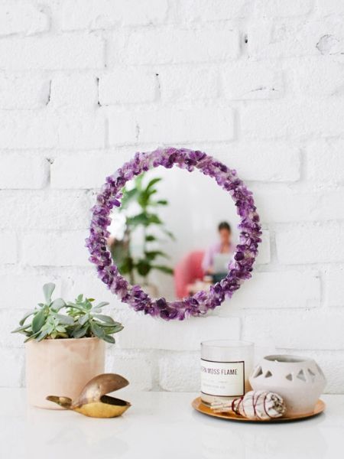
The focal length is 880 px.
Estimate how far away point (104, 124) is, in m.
1.551
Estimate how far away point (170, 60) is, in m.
1.544
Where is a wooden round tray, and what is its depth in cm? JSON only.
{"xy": [236, 417], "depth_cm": 129.1}
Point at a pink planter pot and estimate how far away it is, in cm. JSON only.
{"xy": [61, 368], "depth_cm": 137.5}
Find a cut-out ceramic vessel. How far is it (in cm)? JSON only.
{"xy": [290, 381], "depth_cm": 129.2}
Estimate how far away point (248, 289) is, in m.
1.504
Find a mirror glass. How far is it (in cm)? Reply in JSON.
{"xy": [173, 232], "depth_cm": 150.0}
